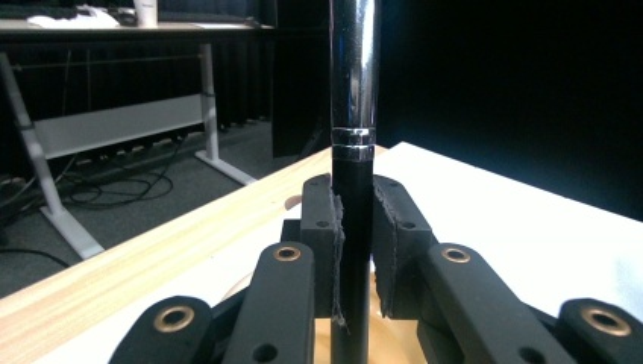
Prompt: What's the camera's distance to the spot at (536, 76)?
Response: 27.4in

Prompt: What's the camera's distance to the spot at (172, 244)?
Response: 13.2in

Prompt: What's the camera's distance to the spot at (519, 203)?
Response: 16.6in

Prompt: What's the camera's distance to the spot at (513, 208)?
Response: 16.2in

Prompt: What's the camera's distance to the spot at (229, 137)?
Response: 86.3in

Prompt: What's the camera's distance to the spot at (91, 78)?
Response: 54.3in

